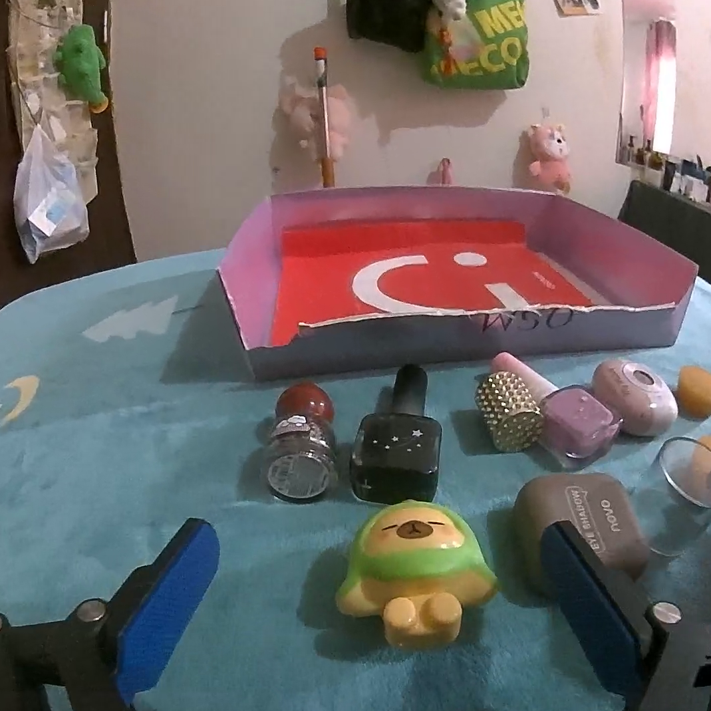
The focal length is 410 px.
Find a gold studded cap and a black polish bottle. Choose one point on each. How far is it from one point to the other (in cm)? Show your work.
Gold studded cap: pixel (511, 410), depth ≈ 17.1 cm
Black polish bottle: pixel (398, 450), depth ≈ 15.7 cm
Gap in the image plane ≈ 5.2 cm
Depth gap = 17.1 − 15.7 = 1.4 cm
Straight-line distance = √(gap in the image plane² + depth gap²) = √(5.2² + 1.4²) = 5.4 cm
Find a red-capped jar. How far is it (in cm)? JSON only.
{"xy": [301, 443], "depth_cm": 15.1}
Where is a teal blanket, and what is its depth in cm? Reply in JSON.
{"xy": [48, 463], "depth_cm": 17.2}
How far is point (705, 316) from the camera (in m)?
0.310
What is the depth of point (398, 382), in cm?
20.1
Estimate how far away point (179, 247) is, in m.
1.210
